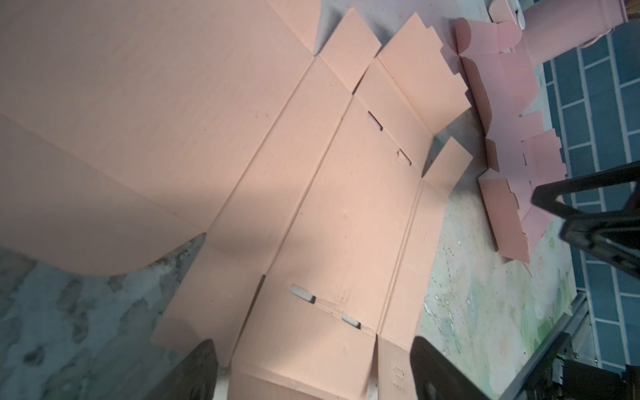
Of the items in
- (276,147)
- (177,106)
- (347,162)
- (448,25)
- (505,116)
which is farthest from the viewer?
(505,116)

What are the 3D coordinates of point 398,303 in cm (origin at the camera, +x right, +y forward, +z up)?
(7.3, 19.0, -6.7)

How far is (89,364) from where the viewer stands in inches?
3.61

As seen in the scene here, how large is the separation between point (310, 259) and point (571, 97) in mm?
775

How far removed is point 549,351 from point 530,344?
0.06 metres

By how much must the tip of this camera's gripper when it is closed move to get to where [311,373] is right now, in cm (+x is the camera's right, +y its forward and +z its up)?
(0.1, 4.9, -4.1)

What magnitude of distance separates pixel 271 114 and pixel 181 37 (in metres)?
0.06

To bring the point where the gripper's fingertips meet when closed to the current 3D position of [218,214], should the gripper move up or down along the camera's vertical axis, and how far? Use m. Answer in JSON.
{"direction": "up", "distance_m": 0.053}

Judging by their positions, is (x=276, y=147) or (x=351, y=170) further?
(x=351, y=170)

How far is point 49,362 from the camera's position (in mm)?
86

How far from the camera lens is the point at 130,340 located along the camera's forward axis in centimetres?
9.9

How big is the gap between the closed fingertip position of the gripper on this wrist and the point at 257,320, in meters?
0.05

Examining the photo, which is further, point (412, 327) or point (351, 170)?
point (412, 327)

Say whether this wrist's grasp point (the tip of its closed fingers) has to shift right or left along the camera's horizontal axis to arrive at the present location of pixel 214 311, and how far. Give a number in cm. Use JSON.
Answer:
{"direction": "left", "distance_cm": 5.0}

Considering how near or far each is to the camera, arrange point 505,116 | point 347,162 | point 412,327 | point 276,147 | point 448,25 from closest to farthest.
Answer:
point 276,147 < point 347,162 < point 412,327 < point 448,25 < point 505,116

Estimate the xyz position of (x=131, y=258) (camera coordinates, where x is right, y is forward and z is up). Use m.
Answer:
(-0.082, 0.102, -0.017)

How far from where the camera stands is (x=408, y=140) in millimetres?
217

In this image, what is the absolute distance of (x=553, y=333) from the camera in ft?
1.27

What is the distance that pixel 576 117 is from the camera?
1.719 ft

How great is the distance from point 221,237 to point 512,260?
40.3 cm

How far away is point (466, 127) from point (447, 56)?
83 mm

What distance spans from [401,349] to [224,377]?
141 mm

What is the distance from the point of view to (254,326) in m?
0.13

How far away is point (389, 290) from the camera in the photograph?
0.18 metres

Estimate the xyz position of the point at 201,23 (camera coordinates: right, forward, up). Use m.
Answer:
(-0.062, 0.126, 0.102)

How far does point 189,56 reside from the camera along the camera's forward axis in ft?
0.40

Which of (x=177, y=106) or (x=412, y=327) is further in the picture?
(x=412, y=327)
